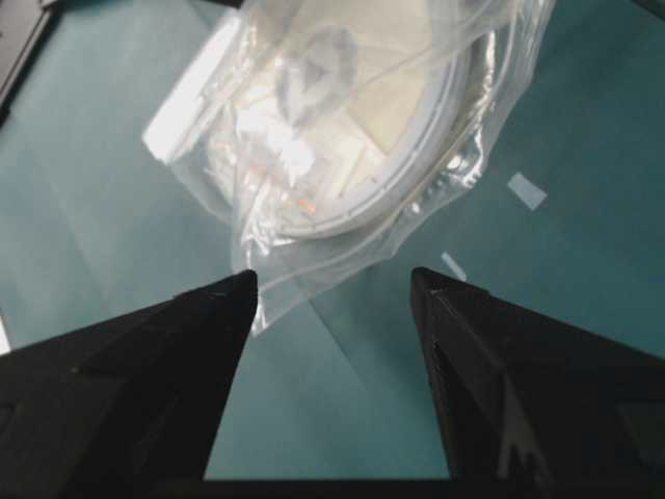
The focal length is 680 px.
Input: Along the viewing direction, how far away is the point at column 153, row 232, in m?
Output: 0.435 m
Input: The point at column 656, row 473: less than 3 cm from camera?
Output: no
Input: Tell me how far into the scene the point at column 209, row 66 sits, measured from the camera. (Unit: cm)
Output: 41.8 cm
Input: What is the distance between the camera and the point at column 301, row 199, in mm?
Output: 355 mm
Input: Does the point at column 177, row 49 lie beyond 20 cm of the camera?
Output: yes
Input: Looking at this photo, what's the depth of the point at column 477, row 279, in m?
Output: 0.288 m
